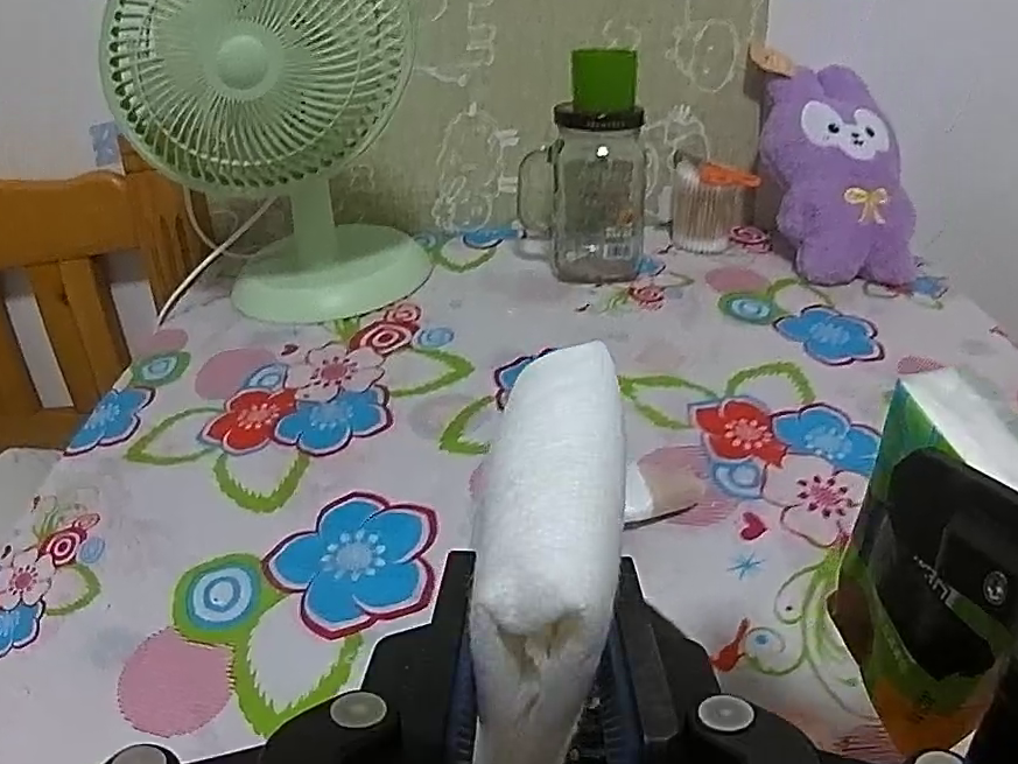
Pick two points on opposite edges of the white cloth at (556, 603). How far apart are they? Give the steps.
Physical size ~ 1.8 cm
Endpoints: (471, 598), (612, 607)
Apparent size = sqrt((612 - 471)**2 + (607 - 598)**2) = 141 px
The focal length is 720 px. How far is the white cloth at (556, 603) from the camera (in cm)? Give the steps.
Distance from the camera = focal length * physical size / apparent size = 720 * 1.8 / 141 = 9.2 cm
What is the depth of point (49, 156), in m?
0.615
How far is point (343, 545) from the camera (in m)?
0.340
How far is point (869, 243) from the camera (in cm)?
57.0
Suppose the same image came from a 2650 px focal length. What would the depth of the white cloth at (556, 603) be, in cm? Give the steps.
Distance from the camera = focal length * physical size / apparent size = 2650 * 1.8 / 141 = 33.8 cm
